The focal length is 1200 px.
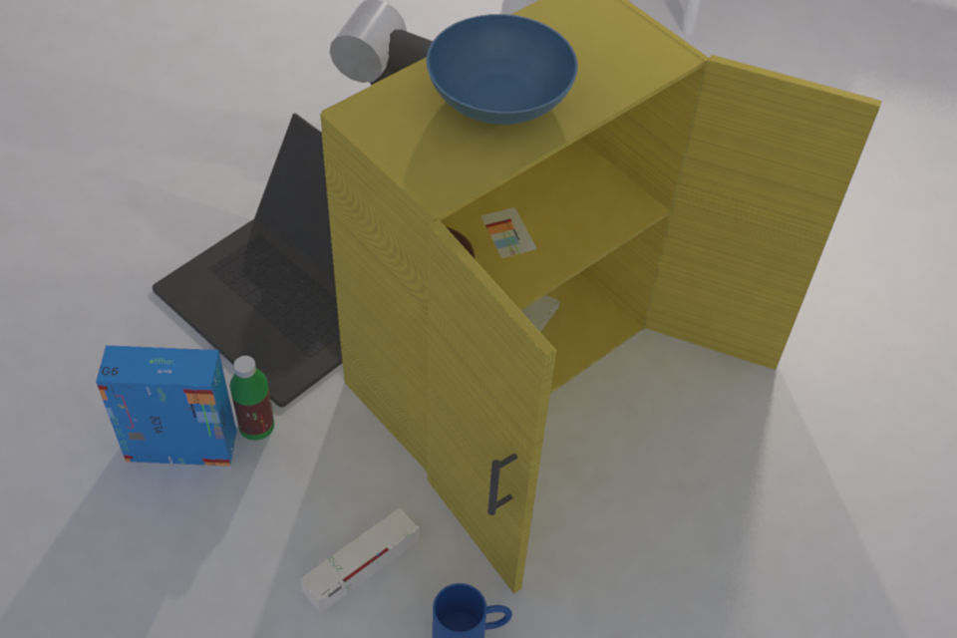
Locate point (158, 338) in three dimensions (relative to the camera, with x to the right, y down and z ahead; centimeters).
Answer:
(-52.4, 3.2, 196.2)

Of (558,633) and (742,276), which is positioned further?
(742,276)

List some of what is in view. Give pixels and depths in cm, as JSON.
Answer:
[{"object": "bowl", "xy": [501, 68], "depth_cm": 152.6}, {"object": "bottle", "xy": [251, 400], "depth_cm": 176.4}]

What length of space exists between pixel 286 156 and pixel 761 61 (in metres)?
1.020

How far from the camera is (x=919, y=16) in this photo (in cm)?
256.1

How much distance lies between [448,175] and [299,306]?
2.164 ft

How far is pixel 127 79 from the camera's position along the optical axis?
2.348m

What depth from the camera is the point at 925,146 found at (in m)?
2.312

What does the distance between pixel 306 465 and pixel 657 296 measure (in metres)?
0.619

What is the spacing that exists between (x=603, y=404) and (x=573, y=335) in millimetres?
137

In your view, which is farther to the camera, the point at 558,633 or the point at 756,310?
the point at 756,310

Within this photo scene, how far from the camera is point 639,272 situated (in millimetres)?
1928

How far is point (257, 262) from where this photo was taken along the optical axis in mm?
2053

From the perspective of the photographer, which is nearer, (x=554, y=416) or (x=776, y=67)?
(x=554, y=416)

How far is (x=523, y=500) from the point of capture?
1502 millimetres

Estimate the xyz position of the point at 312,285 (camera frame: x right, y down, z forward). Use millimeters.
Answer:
(-281, -56, 2028)

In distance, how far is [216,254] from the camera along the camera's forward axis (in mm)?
2062

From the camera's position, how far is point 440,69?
4.879 feet
